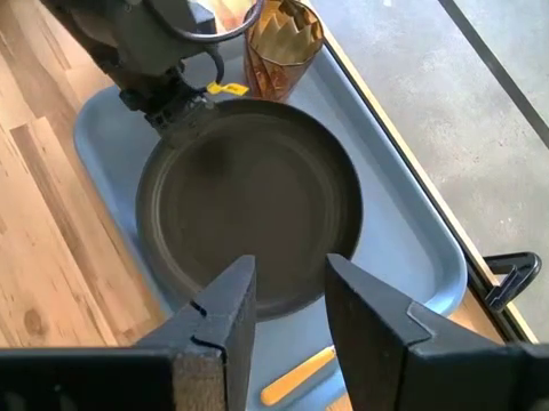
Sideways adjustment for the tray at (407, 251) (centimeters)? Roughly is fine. 18 centimeters right.
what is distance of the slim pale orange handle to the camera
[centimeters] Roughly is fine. 42 centimeters.
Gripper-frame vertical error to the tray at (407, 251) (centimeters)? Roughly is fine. 17 centimeters down.
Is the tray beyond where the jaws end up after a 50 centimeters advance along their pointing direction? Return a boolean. False
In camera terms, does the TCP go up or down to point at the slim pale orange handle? Down.
